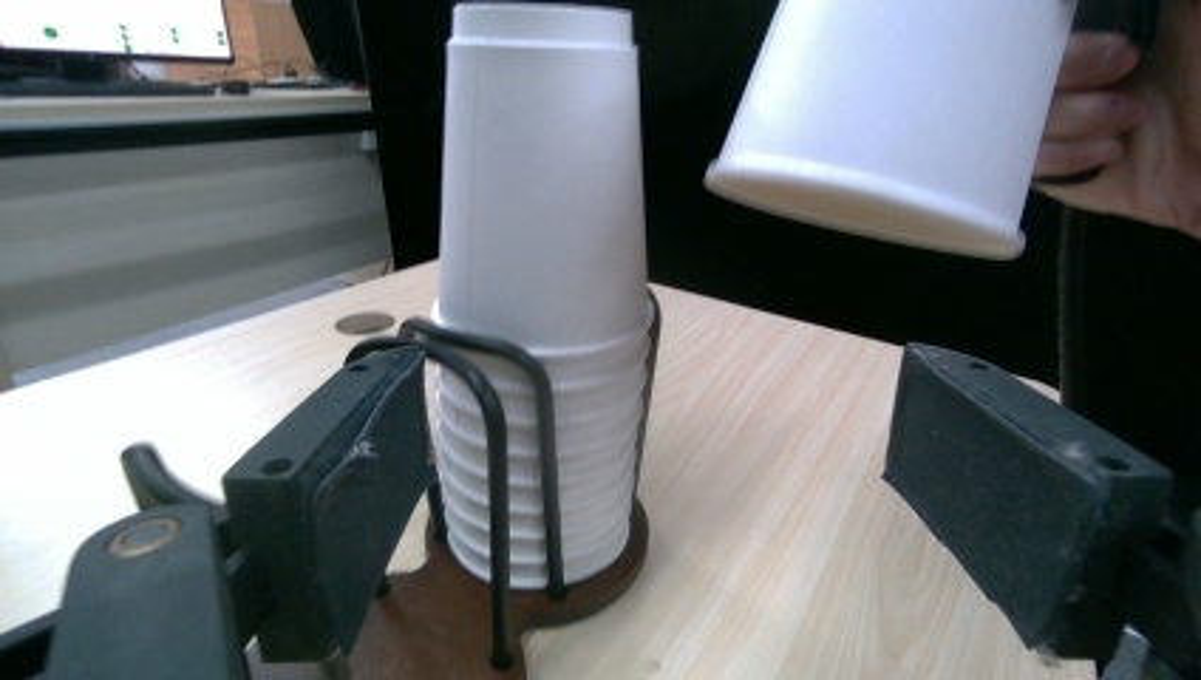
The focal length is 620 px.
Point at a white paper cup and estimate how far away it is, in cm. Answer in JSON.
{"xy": [885, 131], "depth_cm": 13.5}
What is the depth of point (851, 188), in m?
0.137
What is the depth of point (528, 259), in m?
0.205
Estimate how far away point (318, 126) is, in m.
1.199
